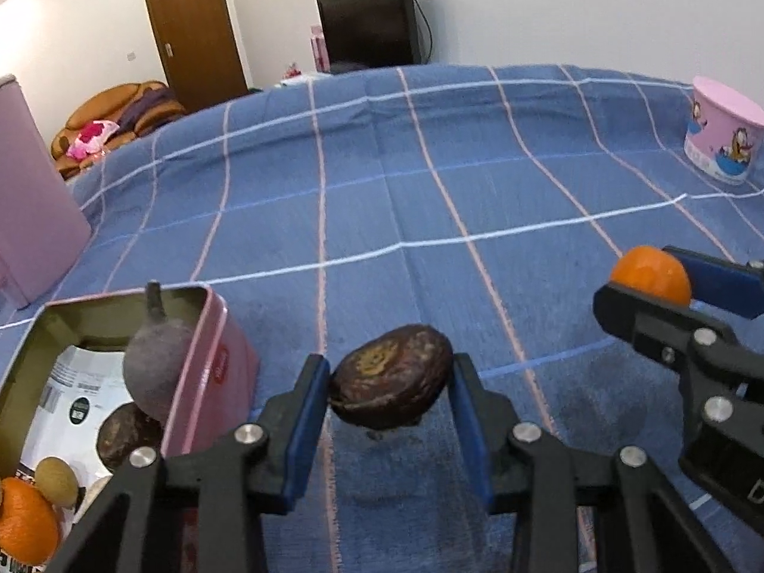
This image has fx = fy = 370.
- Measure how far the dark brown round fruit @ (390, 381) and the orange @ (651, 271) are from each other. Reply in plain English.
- About 10cm.
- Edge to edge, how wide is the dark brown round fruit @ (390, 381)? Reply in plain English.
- Around 4cm, I'd say.
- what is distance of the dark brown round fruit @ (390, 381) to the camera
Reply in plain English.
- About 10cm.
